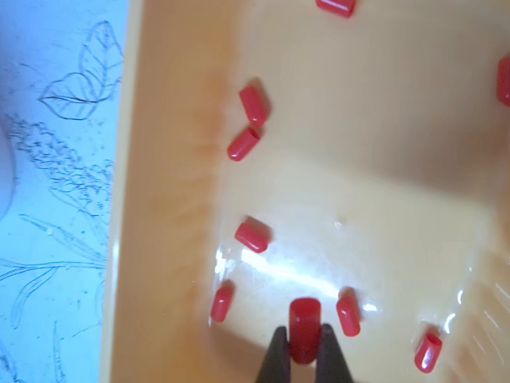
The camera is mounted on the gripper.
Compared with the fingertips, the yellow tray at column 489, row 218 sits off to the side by 3.5 in right.
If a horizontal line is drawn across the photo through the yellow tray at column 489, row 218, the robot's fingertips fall below it.
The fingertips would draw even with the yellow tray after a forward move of 2.4 in.
